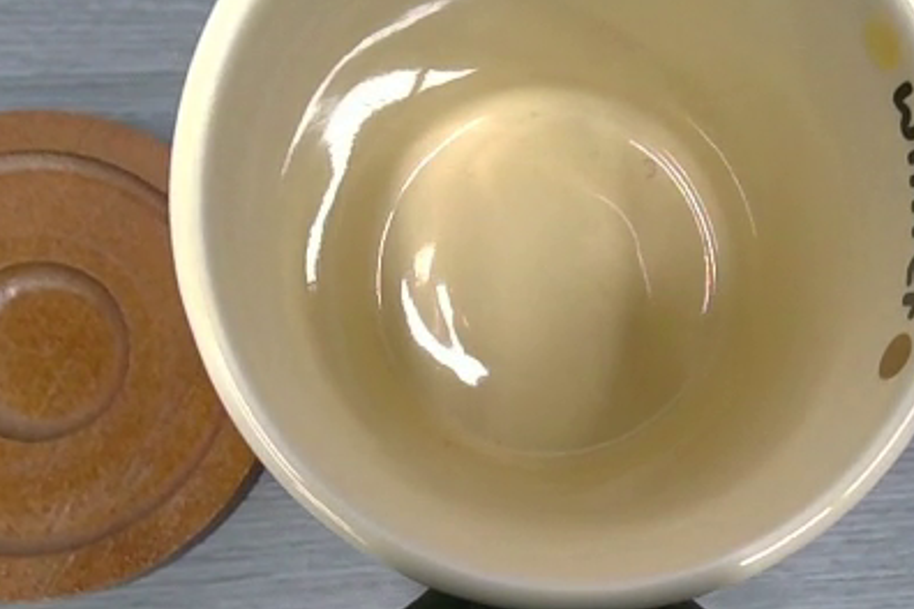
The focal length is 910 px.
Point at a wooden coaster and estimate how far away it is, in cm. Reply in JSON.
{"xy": [42, 446], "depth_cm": 19.7}
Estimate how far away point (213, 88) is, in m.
0.090
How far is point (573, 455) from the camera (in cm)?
13.9
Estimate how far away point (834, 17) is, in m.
0.102
